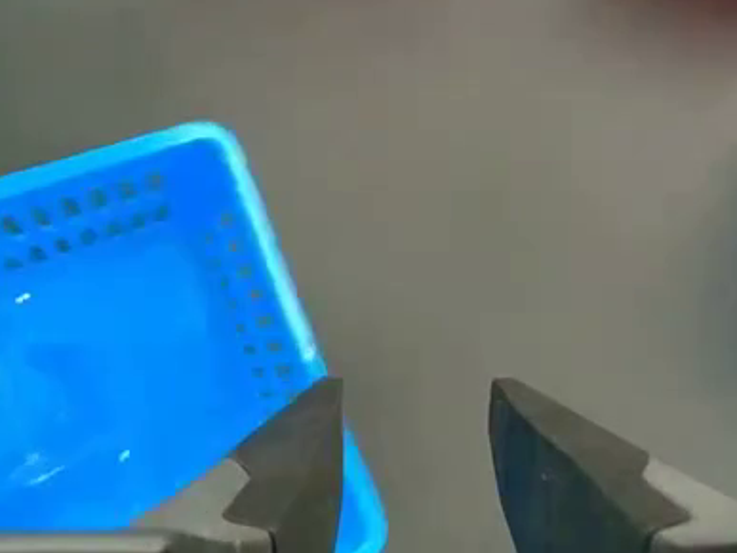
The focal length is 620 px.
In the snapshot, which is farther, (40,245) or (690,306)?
(690,306)

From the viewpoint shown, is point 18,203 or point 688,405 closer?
point 18,203

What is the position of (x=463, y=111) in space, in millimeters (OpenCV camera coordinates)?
(35, -61, 230)

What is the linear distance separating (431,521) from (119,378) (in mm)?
116

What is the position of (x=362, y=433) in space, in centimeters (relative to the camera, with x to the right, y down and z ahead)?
(-0.2, 5.4, 20.9)

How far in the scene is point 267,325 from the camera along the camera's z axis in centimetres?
16.5

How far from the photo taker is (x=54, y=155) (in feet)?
0.615

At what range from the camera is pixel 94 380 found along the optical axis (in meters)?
0.185

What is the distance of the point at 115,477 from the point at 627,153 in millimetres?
222

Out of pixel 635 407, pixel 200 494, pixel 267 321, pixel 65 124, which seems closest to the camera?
pixel 200 494

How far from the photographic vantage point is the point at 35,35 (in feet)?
0.618

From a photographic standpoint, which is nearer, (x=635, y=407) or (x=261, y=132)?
(x=261, y=132)

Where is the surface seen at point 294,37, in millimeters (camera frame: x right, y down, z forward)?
(-25, -82, 213)

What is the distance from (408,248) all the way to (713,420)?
15.0 cm

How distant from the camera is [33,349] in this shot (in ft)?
0.593

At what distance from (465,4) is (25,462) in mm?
215

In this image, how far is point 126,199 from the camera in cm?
16.5

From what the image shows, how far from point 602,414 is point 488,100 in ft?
0.419

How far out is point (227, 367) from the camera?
0.644 ft

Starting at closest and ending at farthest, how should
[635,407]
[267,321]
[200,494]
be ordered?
[200,494], [267,321], [635,407]

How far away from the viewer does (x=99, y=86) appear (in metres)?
0.193

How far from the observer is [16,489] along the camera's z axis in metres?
0.176

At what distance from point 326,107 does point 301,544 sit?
0.172 meters
